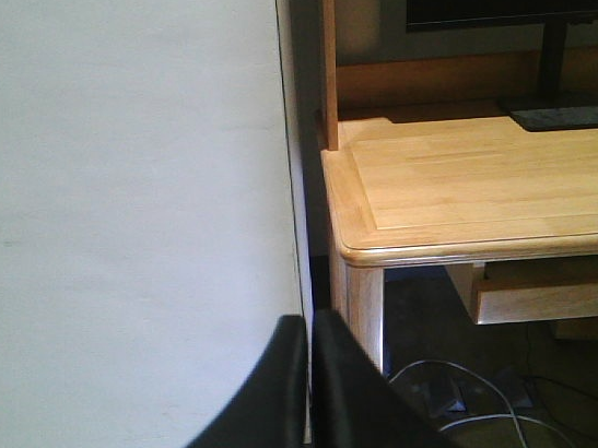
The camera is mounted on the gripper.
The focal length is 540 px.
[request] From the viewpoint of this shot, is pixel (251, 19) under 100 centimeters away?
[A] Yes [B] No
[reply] [A] Yes
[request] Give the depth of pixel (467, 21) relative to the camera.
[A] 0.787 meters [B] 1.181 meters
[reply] [A] 0.787 meters
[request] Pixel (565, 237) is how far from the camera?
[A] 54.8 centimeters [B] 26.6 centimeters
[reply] [A] 54.8 centimeters
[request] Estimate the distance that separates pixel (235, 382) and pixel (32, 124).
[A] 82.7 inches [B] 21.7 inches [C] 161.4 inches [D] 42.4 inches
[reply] [B] 21.7 inches
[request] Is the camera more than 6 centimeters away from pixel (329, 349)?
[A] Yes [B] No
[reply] [A] Yes
